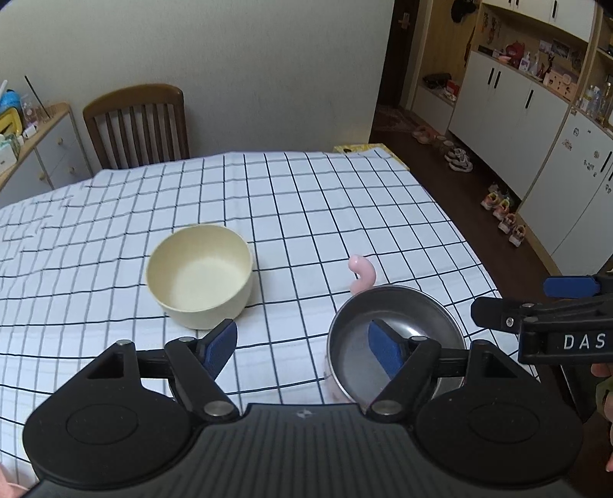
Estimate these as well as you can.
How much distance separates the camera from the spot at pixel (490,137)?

About 167.9 cm

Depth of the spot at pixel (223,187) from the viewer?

About 44.2 cm

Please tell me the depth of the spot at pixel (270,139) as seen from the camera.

About 114.4 cm

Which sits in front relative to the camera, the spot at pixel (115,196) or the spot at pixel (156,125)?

The spot at pixel (115,196)

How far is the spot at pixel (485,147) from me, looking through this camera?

About 176.3 cm

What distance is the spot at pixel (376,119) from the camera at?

About 242.4 cm

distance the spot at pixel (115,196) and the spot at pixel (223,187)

About 20.3 cm

